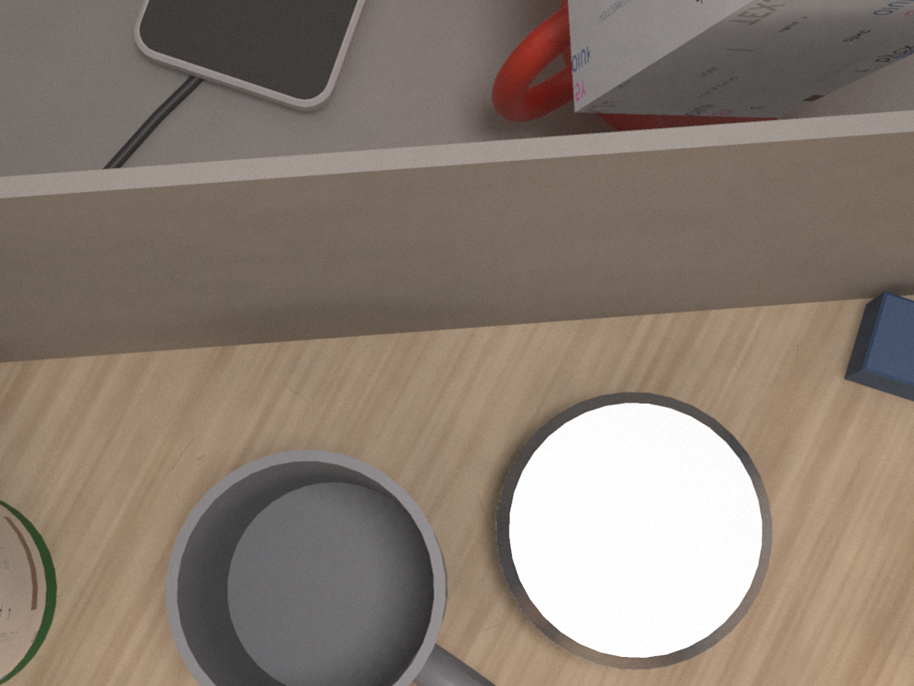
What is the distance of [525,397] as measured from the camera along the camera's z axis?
550mm

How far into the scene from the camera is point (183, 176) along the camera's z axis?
1.098ft

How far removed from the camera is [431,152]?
335mm

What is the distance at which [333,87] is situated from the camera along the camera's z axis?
0.551 m

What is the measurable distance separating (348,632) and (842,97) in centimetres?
24.2

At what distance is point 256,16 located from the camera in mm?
552

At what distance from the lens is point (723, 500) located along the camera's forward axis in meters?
0.510

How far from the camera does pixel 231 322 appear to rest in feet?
1.661

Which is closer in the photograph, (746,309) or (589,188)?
(589,188)

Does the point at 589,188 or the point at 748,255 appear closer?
the point at 589,188

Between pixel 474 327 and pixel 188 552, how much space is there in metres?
0.143

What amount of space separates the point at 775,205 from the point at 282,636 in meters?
0.229

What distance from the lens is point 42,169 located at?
55.7cm

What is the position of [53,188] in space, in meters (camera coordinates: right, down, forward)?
(-0.081, -0.031, 0.334)

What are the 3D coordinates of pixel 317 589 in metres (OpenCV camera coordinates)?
(-0.045, 0.079, 0.537)

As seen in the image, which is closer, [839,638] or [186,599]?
[186,599]

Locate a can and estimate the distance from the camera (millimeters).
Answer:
[633,530], 508 millimeters

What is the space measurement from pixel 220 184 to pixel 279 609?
23.1 centimetres
